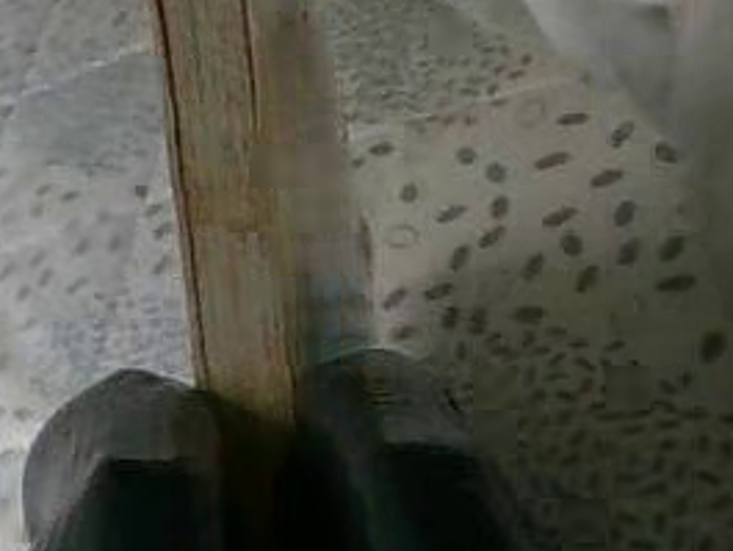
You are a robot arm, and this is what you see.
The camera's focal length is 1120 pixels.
So how far away from us is the spot at x=441, y=333 in this picture?
About 0.327 m.
What distance is the spot at x=549, y=40 from the camera at?
Approximately 0.277 m.
Which lies at the greater depth: the spot at x=269, y=211 or the spot at x=92, y=275?
The spot at x=92, y=275.
